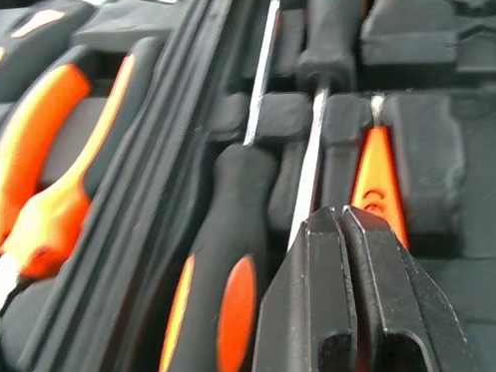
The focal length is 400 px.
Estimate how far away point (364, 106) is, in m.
0.126
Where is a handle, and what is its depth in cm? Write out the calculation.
Location: (337, 5)
Edge pixels: (309, 21), (358, 28)
Span in pixels = sqrt((358 - 309)^2 + (28 - 21)^2) = 49 px
Real span: about 1.9 cm
Depth = focal length * real span / span in pixels = 400 * 1.9 / 49 = 15.5 cm
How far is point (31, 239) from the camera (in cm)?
10.5
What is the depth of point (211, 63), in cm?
14.0
